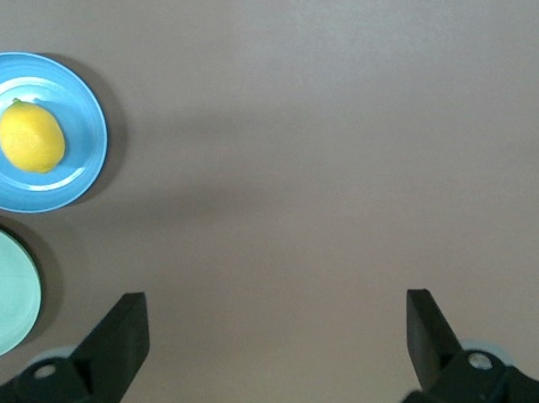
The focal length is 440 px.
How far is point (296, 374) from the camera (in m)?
0.629
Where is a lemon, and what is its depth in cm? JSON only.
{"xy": [30, 135], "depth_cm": 48.5}
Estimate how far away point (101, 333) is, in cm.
12.0
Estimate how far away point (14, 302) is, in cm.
57.6
